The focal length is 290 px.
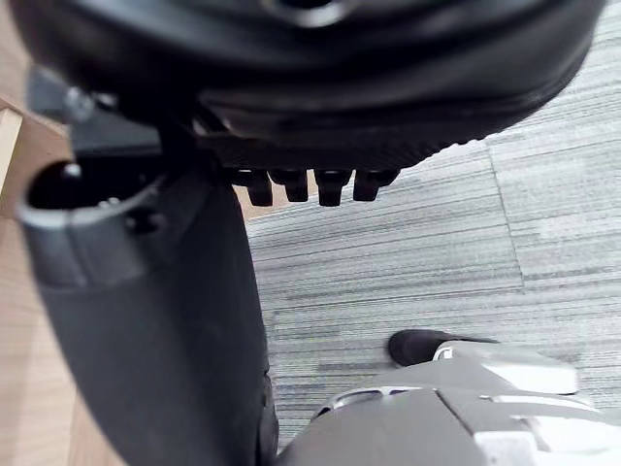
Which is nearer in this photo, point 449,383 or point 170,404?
point 170,404

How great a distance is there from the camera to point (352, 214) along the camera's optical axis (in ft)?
2.12

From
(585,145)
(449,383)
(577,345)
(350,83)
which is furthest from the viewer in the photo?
(585,145)

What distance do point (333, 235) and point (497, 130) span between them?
58.4 centimetres

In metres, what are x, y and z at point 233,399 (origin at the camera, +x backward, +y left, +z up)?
(-0.068, 0.019, -0.038)

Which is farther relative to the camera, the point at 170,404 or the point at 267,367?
the point at 267,367

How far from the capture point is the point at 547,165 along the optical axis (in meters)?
0.55

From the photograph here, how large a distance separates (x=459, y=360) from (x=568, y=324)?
0.50 m

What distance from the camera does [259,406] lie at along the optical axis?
79 millimetres

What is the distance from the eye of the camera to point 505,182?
1.842 ft

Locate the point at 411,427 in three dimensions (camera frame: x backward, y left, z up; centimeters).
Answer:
(-7.7, -2.5, -5.0)

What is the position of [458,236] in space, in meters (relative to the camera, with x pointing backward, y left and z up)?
(-0.562, -0.274, -0.001)

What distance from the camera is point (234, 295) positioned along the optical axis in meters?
0.07

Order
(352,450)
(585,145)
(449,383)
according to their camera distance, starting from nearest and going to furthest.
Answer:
1. (352,450)
2. (449,383)
3. (585,145)

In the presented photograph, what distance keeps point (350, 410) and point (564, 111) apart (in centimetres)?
72.9

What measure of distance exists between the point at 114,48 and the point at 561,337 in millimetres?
631

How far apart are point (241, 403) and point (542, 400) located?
0.08m

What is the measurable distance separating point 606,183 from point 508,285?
9.76 inches

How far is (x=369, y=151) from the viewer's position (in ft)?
0.24

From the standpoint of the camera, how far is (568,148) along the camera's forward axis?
0.54 metres

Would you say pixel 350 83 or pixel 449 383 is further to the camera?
pixel 449 383

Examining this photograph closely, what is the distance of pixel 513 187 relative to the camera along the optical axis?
55.3 centimetres

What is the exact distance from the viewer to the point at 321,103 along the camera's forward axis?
0.05 m
